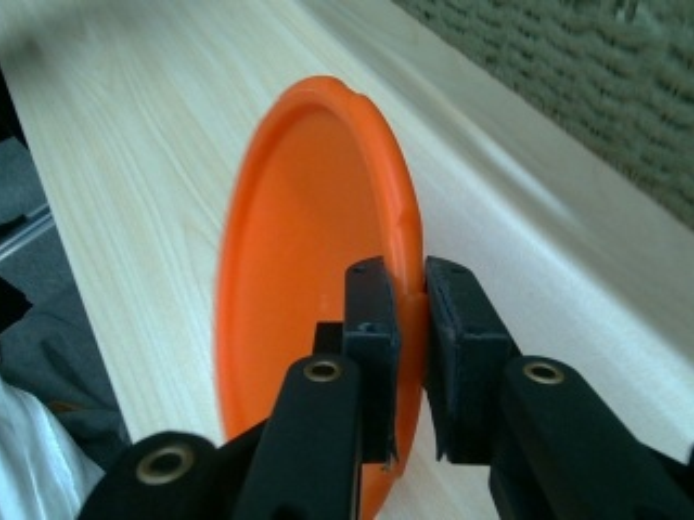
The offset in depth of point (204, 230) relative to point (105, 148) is -2.0 in.
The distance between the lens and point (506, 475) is 2.7 in.
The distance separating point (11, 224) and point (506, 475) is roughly 61.9 in.
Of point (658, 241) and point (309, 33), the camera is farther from point (309, 33).
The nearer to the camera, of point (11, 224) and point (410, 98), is point (410, 98).
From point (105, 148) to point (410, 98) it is 7.9 in.
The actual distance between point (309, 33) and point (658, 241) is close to 9.2 in.
